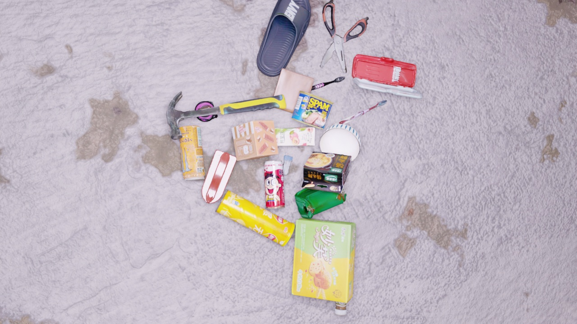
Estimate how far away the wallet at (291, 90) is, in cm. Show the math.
Edges: (298, 73), (285, 111)
Real span ≈ 11.4 cm
Span in pixels = √((298 − 285)² + (111 − 73)²) = 40 px
Focal length ≈ 410 px
Depth = focal length × real span ÷ span in pixels = 410 × 11.4 ÷ 40 = 116.8 cm
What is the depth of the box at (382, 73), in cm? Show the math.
Edges: (351, 69), (415, 80)
Real span ≈ 19.0 cm
Span in pixels = √((415 − 351)² + (80 − 69)²) = 65 px
Depth = focal length × real span ÷ span in pixels = 410 × 19.0 ÷ 65 = 119.8 cm
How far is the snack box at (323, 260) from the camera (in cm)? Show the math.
Edges: (323, 220), (323, 299)
Real span ≈ 21.6 cm
Span in pixels = 299 − 220 = 79 px
Depth = focal length × real span ÷ span in pixels = 410 × 21.6 ÷ 79 = 112.1 cm
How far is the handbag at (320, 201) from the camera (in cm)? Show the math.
Edges: (300, 215), (345, 193)
Real span ≈ 13.8 cm
Span in pixels = √((345 − 300)² + (215 − 193)²) = 50 px
Depth = focal length × real span ÷ span in pixels = 410 × 13.8 ÷ 50 = 113.2 cm
